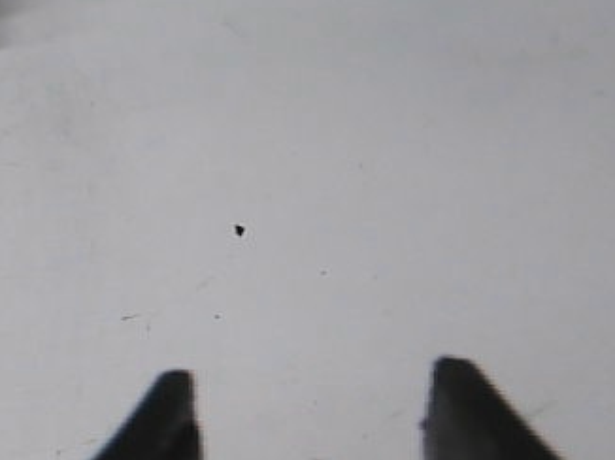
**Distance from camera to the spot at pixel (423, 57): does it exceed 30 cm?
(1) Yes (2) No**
(1) Yes

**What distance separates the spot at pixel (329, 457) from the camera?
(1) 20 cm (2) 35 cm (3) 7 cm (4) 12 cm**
(2) 35 cm

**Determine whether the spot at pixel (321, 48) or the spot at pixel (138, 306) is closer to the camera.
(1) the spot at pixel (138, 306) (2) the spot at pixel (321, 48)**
(1) the spot at pixel (138, 306)

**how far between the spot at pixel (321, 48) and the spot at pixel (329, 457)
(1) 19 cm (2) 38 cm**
(1) 19 cm

